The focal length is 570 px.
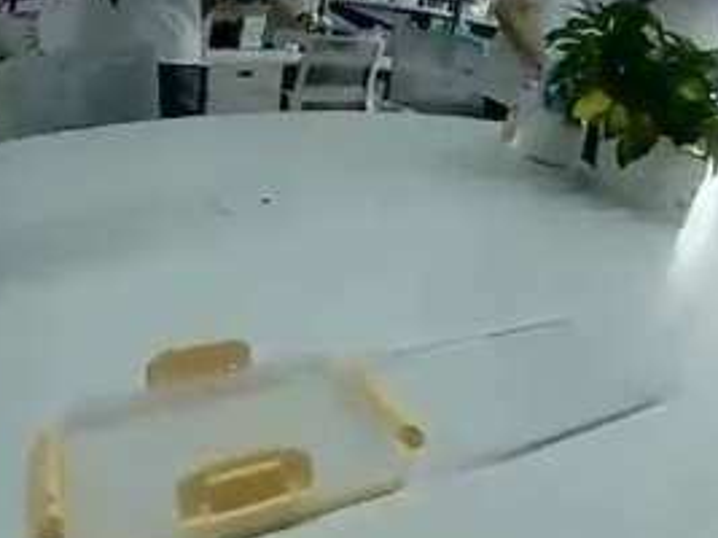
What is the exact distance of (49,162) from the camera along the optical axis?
2.616 feet

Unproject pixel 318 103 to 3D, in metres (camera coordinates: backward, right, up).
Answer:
(-3.233, -0.268, 0.957)

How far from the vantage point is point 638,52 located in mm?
744

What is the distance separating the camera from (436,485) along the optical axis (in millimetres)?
264

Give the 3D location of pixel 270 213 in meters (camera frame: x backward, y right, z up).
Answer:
(-0.601, -0.095, 0.059)

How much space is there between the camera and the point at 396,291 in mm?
455

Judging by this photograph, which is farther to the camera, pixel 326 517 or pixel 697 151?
pixel 697 151

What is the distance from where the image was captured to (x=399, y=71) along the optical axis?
7.855ft

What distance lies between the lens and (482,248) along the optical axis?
1.848 ft

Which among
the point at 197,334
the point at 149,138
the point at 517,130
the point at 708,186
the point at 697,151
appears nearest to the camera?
the point at 197,334

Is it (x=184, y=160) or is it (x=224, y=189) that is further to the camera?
(x=184, y=160)

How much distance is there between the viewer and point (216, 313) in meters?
0.404

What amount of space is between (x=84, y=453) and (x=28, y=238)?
354 mm

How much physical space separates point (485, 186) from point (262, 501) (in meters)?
0.643

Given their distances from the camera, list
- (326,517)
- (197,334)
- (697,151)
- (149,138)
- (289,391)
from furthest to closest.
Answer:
(149,138) → (697,151) → (197,334) → (289,391) → (326,517)

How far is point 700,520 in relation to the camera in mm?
240

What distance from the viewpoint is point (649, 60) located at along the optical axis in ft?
2.401

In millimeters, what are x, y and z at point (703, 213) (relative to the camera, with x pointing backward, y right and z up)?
(-897, 608, 123)

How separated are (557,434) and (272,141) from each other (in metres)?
0.749

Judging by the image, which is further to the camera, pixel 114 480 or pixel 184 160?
pixel 184 160

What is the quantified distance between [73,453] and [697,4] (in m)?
6.911

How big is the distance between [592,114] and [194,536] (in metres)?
0.745

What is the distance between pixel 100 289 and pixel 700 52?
81.6 cm
